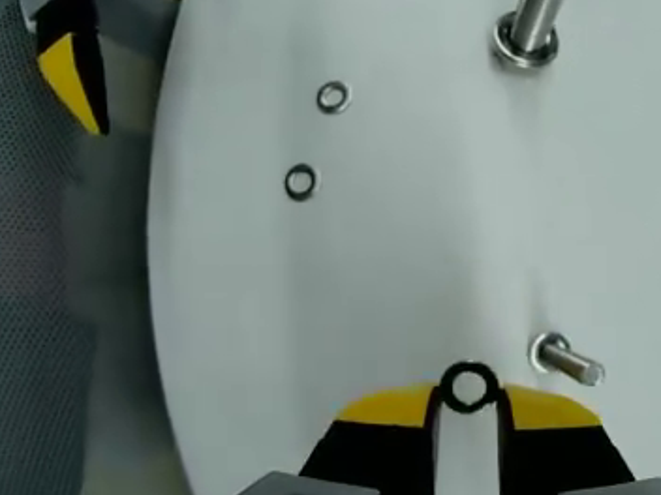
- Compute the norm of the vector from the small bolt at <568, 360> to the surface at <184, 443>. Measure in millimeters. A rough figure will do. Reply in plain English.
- 210 millimetres or so.
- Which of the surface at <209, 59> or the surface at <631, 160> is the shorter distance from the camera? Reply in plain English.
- That would be the surface at <631, 160>.
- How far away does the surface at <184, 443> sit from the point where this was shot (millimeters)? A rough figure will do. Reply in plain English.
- I'd say 208 millimetres.
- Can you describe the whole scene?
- A pale surface with a curved left edge fills most of the view, with two loose rings lying on it and two metal pegs on the right. Black and yellow gripper fingers come in from the bottom with a dark ring at their tips. Another black and yellow tip is at the top left, over a dark mesh-like area.
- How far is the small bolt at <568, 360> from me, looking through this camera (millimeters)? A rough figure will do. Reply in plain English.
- The small bolt at <568, 360> sits about 129 millimetres away.
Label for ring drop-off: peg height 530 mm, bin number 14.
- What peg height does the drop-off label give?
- The label gives a peg height of 530 mm.
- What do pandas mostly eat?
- Pandas mostly eat bamboo.
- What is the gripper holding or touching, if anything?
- A small black ring.
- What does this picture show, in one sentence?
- A gripper with black and yellow fingertips is working over a pale, curved-edged surface with small rings and metal pegs on it.
